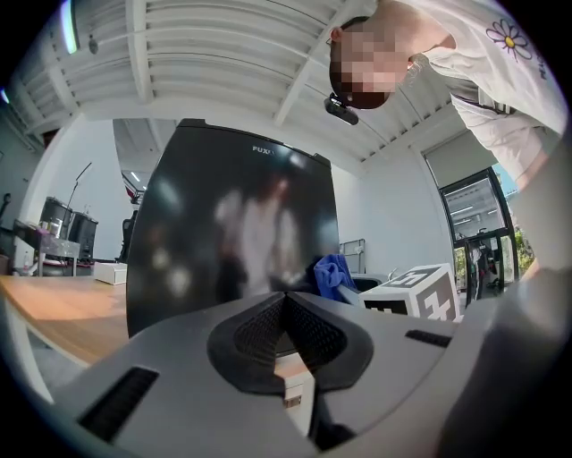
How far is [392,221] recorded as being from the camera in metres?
1.938

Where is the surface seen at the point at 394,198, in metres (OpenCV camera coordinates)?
(1.878, -0.483, 1.925)

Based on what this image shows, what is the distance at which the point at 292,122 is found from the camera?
1803 mm

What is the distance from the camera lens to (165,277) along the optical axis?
15.6 centimetres

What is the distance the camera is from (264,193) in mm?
254

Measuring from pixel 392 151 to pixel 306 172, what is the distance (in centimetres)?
277.1

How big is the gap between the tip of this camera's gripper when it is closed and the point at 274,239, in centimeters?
14.0

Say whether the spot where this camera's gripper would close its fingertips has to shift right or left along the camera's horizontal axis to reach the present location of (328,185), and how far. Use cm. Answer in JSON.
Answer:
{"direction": "right", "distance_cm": 10.7}

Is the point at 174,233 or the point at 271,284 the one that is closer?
the point at 174,233

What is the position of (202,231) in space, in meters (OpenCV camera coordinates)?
(-0.131, 0.008, 0.195)

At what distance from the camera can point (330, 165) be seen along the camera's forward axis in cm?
36.9

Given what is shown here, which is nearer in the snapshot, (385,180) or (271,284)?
(271,284)

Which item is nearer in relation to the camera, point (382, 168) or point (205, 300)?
point (205, 300)

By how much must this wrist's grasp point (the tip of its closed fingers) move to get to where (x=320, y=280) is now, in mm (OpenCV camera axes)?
(57, 47, 126)

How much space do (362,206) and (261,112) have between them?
2.451m

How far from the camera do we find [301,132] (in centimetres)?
187.7

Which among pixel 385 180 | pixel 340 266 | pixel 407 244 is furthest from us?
pixel 385 180

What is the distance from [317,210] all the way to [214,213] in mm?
214

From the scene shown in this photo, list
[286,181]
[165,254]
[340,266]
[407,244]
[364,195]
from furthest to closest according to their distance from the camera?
1. [364,195]
2. [407,244]
3. [286,181]
4. [340,266]
5. [165,254]

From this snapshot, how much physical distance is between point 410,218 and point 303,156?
7.764ft

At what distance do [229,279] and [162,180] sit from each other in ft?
0.682

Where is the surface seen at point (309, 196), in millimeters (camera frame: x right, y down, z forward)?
(56, -69, 303)

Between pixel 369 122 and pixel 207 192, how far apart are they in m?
2.569

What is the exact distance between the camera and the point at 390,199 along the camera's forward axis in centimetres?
199.6

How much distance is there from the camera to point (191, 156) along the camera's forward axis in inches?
8.26

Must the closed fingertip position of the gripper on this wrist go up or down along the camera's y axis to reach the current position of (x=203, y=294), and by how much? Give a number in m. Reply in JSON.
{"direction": "down", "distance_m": 0.052}

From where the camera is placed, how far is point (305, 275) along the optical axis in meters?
0.255
